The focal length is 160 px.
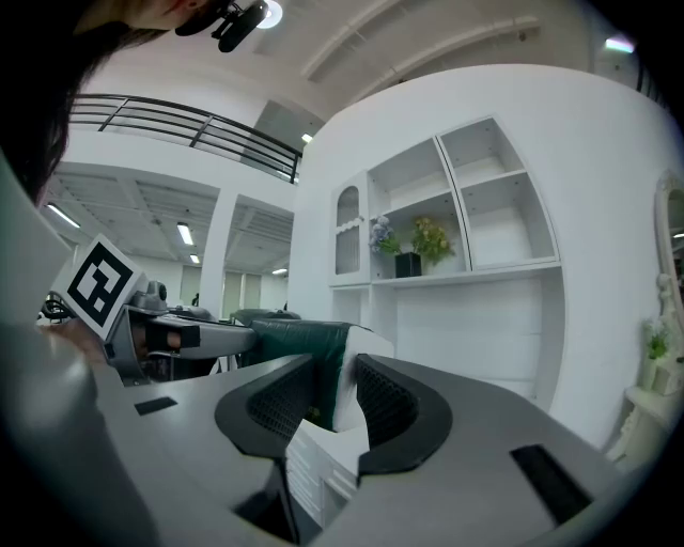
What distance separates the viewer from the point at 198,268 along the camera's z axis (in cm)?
460.1

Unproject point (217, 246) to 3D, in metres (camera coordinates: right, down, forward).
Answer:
(-1.270, -0.278, 1.429)

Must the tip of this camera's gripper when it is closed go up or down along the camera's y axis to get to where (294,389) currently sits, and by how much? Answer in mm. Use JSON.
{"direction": "down", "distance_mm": 20}

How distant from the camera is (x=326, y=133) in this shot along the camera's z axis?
1851 millimetres

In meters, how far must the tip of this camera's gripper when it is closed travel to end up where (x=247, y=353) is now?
0.117

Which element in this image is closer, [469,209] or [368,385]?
[368,385]

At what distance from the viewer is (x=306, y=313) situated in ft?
4.956

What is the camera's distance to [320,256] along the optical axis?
4.812 feet

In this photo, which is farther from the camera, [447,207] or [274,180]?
[274,180]

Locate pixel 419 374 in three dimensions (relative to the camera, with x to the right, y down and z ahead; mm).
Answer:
(40, 52, 70)

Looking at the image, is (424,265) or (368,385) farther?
(424,265)

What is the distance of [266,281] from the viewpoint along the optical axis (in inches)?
239.37

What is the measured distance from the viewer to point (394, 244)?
0.688 metres

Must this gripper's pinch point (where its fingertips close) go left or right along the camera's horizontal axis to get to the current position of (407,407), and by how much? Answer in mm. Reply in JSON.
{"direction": "right", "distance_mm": 36}

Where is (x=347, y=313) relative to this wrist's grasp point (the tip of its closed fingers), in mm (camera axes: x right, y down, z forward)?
(53, 194, 860)

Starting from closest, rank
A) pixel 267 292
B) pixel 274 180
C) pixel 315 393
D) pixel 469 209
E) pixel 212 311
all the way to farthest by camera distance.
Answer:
pixel 315 393
pixel 469 209
pixel 212 311
pixel 274 180
pixel 267 292

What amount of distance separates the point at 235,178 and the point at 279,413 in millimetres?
2275

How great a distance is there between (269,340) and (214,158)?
2.385m

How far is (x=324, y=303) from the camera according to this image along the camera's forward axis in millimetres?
1327

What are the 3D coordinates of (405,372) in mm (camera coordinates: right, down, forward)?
(35, 53, 75)

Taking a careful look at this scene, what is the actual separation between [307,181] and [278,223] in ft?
2.819

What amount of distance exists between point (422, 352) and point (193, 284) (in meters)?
6.631

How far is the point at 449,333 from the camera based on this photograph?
0.636m

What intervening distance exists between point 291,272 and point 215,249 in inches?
34.31

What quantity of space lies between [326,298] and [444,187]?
1.118 meters

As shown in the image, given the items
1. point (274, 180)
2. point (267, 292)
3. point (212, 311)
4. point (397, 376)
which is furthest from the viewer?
point (267, 292)

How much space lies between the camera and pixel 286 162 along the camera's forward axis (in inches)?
89.87
